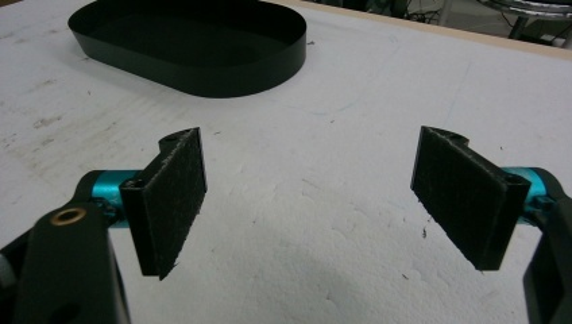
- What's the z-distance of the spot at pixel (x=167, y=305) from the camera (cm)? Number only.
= 14.0
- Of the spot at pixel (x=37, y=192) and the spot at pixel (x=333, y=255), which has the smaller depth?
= spot at pixel (x=333, y=255)
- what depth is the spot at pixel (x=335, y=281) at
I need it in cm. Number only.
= 14.6
